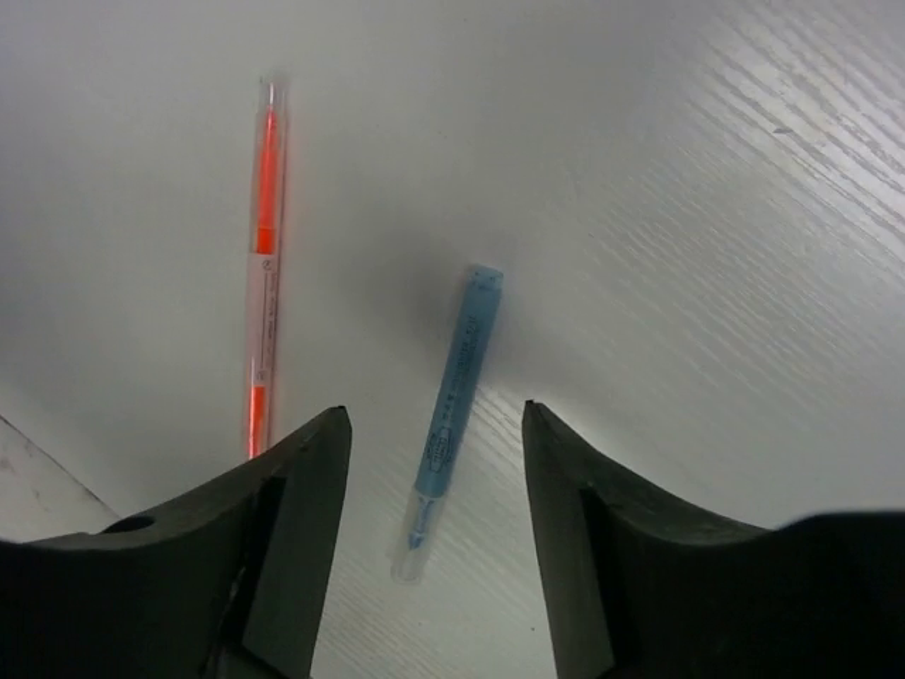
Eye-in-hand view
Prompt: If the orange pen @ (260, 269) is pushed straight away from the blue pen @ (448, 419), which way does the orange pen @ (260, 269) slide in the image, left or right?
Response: left

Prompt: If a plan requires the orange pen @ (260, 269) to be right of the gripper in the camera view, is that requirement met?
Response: no

